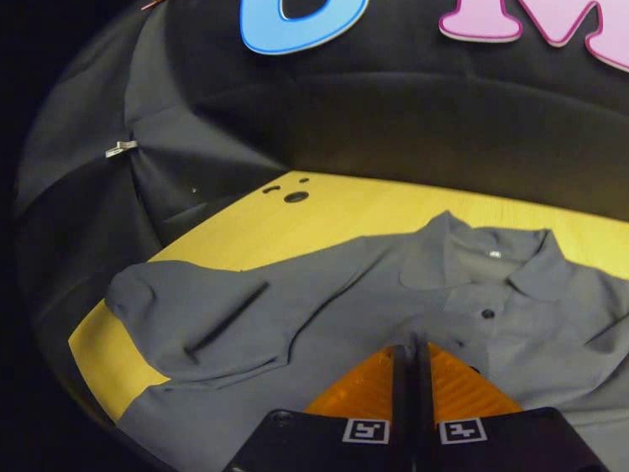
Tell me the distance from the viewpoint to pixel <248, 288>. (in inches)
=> About 12.3 in.
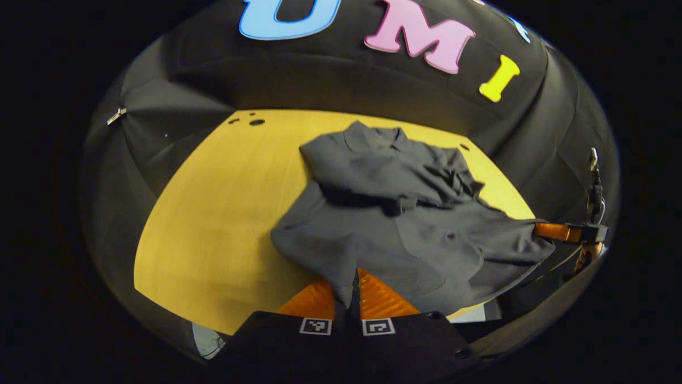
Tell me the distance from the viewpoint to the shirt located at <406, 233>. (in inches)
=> About 11.0 in.
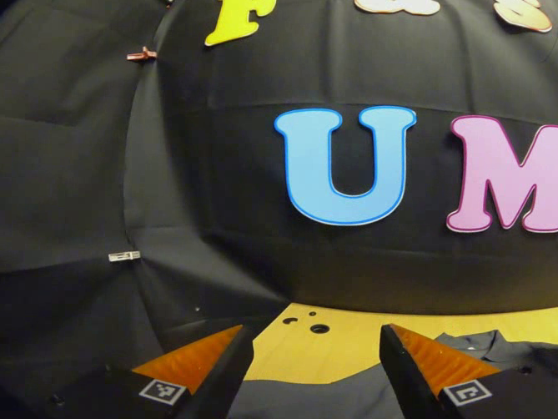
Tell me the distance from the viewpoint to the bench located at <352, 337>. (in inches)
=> About 23.3 in.
